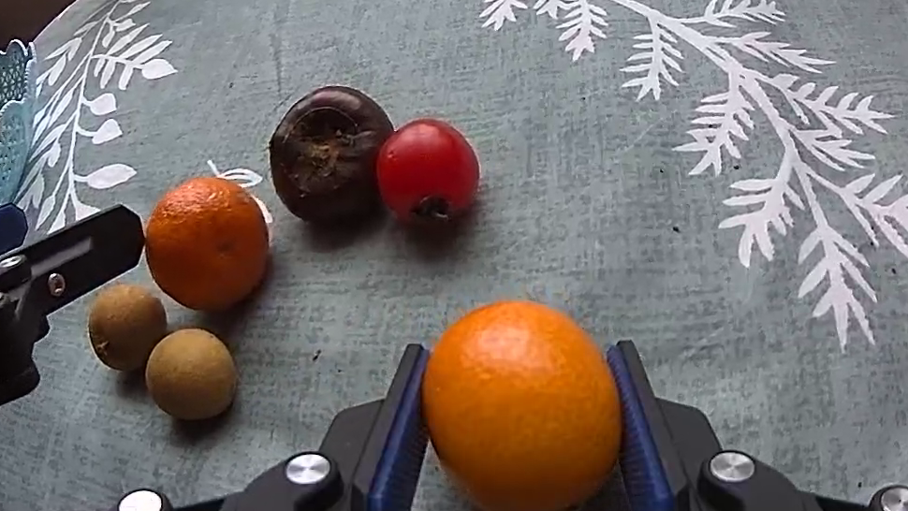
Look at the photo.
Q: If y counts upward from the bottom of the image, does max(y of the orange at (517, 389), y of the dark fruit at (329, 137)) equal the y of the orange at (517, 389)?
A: No.
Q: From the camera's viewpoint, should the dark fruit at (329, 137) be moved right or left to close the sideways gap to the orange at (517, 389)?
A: Right.
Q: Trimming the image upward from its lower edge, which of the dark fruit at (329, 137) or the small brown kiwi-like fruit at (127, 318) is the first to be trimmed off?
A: The small brown kiwi-like fruit.
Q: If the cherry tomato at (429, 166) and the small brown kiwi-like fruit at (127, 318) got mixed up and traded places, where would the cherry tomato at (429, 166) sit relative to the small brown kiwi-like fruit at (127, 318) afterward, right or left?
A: Left.
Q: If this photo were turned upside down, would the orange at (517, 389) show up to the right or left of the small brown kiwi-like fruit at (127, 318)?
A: Left.
